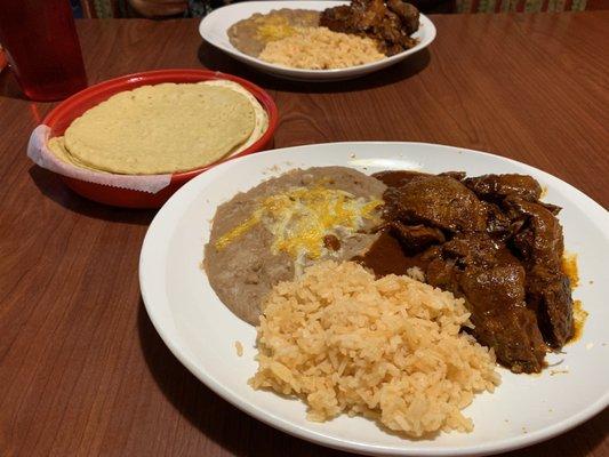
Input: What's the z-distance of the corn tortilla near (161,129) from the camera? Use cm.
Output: 63.4 cm.
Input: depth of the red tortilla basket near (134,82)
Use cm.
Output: About 69.5 cm from the camera.
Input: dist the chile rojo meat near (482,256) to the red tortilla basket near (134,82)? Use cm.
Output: My estimate is 34.2 cm.
